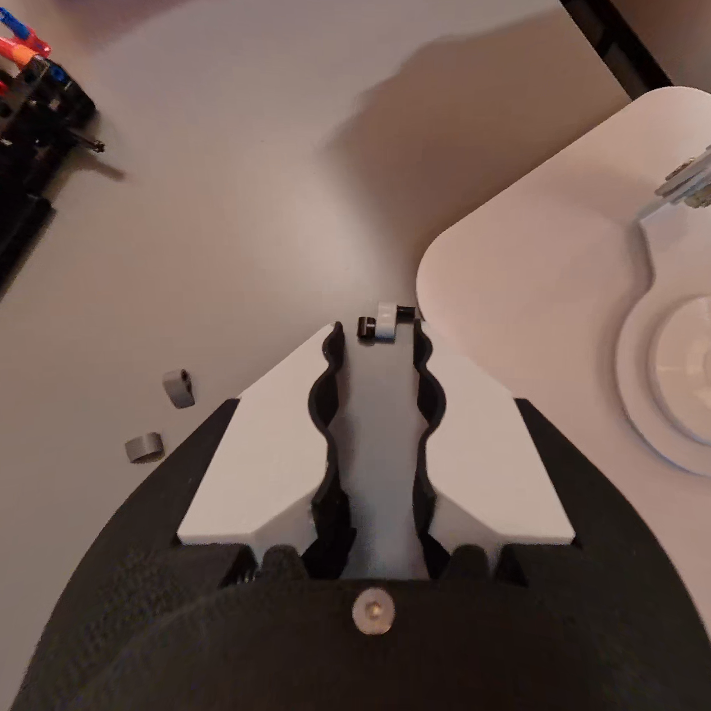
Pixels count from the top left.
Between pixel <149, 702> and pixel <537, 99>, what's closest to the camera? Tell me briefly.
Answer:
Pixel <149, 702>, I think.
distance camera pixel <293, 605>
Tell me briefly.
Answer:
0.050 meters from the camera.
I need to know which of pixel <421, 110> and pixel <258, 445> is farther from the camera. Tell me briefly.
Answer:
pixel <421, 110>
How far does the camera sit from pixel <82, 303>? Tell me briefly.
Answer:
Roughly 0.165 meters from the viewpoint.
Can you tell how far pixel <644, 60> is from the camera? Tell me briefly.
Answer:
Estimated at 0.167 meters.
